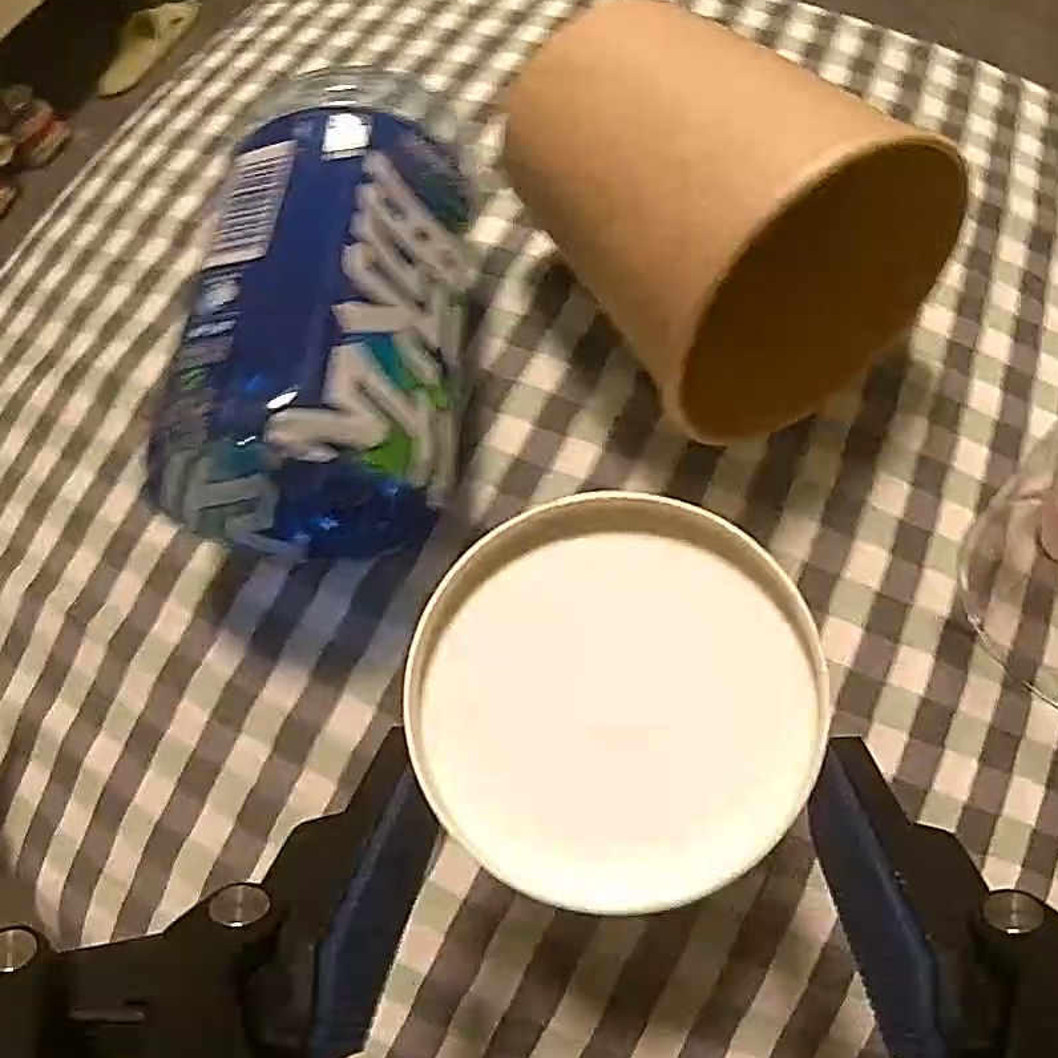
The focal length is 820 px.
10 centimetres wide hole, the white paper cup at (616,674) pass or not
yes
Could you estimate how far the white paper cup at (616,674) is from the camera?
about 10.2 centimetres
